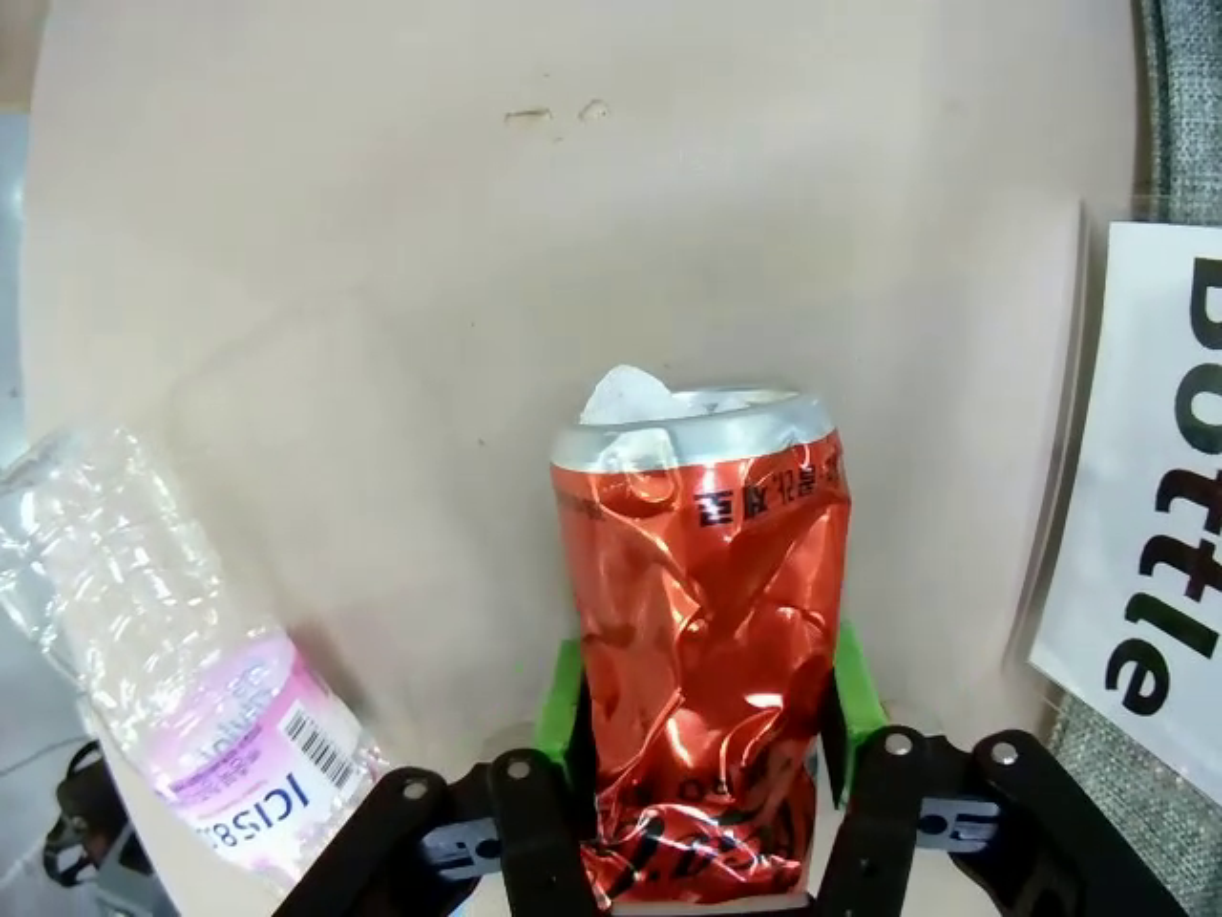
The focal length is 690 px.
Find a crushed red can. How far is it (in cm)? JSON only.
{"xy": [701, 524], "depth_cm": 10.5}
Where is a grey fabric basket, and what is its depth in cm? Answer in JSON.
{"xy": [1169, 822], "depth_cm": 10.4}
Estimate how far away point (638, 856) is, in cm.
11.4
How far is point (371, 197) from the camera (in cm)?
13.8
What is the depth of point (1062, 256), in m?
0.13
